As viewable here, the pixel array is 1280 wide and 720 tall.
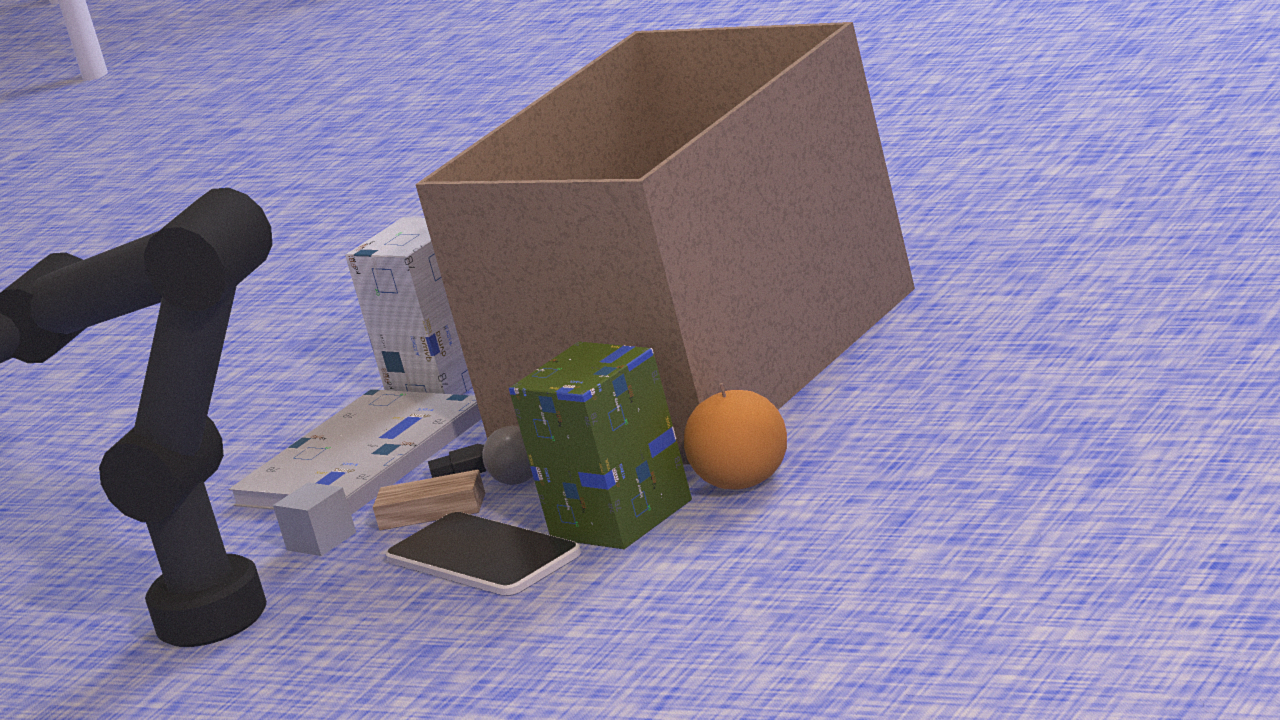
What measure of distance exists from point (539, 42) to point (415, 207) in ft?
1.430

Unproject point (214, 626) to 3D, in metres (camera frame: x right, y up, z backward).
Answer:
(-0.293, -0.184, -2.571)

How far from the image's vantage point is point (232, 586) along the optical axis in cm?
257.4

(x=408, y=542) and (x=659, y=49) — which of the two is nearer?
(x=408, y=542)

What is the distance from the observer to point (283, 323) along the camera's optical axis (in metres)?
3.147

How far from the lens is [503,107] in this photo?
3558mm

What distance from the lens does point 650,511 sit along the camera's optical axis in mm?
2572

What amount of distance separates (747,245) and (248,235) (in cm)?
40.1

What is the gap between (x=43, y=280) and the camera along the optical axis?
2.717 meters

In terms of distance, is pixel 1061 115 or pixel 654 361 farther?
pixel 1061 115

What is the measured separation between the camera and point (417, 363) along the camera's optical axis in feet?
9.457

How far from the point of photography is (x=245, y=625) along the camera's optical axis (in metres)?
2.582

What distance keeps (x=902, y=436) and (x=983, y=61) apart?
2.611 feet

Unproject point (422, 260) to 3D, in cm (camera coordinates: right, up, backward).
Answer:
(-16.6, 7.6, -285.2)

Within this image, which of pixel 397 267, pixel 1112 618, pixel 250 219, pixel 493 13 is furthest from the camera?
pixel 493 13

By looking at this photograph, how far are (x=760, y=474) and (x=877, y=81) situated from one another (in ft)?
2.807

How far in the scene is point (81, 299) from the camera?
2634mm

